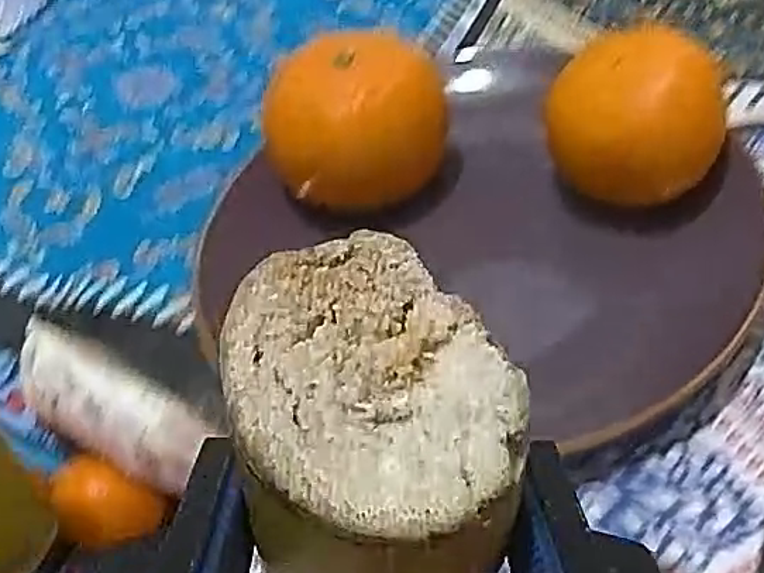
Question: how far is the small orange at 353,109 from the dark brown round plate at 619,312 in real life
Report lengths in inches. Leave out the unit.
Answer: 4.3

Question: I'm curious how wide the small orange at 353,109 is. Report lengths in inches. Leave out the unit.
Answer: 2.6

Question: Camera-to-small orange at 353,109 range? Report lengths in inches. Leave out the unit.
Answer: 11.5

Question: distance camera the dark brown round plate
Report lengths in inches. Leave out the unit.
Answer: 10.5

